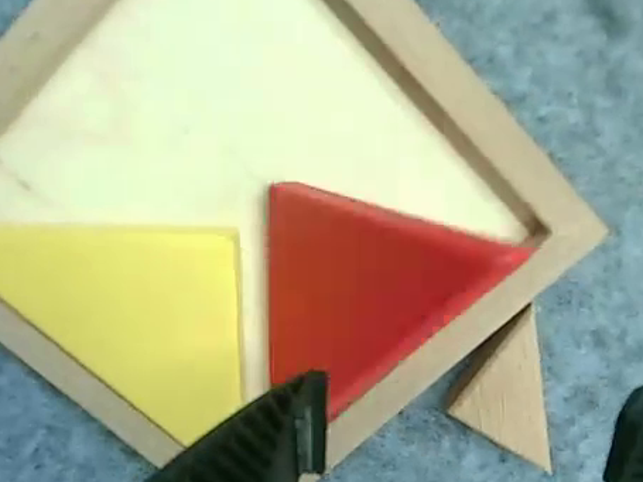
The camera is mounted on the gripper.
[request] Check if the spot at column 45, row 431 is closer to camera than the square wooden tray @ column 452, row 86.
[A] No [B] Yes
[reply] A
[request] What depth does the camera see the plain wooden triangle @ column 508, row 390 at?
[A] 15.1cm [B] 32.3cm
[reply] A
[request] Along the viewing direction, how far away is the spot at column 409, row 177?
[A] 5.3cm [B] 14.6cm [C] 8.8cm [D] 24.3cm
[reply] B
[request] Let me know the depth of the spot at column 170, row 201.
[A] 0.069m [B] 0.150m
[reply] B
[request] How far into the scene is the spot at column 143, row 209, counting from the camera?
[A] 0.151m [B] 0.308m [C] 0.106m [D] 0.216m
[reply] A
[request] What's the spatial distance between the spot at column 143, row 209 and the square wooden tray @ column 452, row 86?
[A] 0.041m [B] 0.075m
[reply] B
